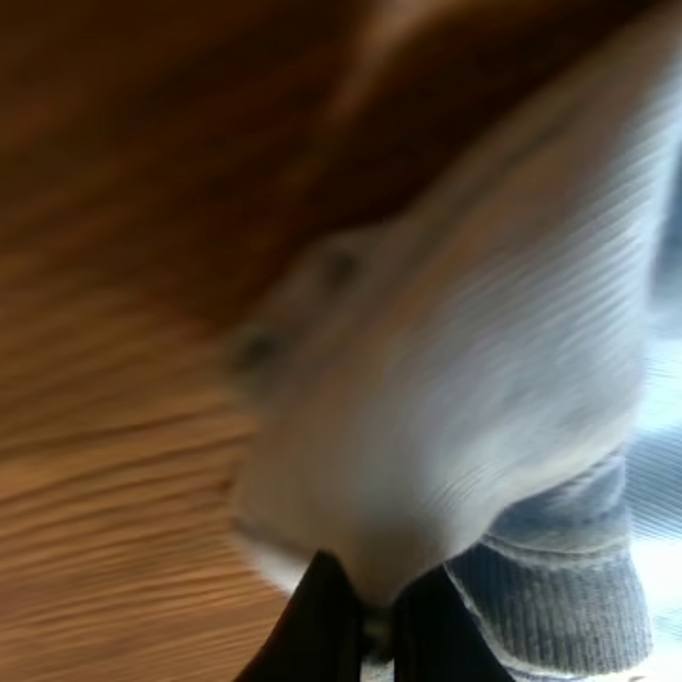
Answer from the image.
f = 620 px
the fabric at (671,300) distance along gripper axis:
3.6 centimeters
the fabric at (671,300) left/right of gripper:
Right
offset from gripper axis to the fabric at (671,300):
Right by 5.4 centimeters, up by 2.9 centimeters
